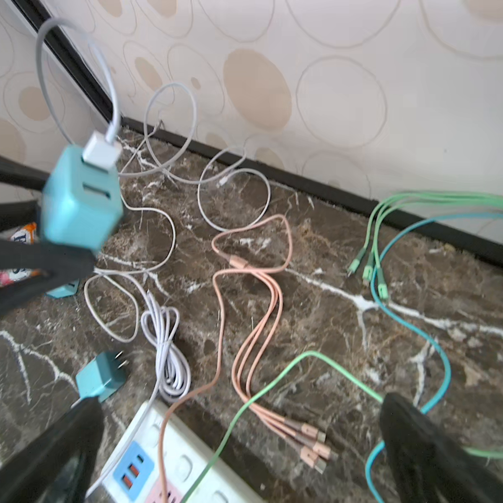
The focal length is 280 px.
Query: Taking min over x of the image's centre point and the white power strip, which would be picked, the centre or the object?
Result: the object
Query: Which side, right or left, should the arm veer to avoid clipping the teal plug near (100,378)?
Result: right
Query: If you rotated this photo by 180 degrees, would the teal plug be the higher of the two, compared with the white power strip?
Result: no
